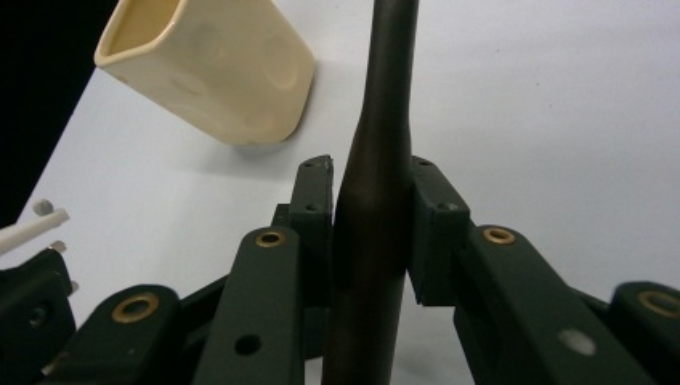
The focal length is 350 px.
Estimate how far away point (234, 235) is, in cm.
25.1
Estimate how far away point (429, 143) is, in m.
0.202
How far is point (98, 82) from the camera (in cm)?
48.4
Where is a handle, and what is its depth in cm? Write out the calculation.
Pixel: (377, 199)
Edge pixels: (341, 190), (412, 196)
Size in pixels = √((412 - 341)² + (196 - 190)²) = 71 px
True size ≈ 1.8 cm
Depth = focal length × true size / size in pixels = 350 × 1.8 / 71 = 8.9 cm
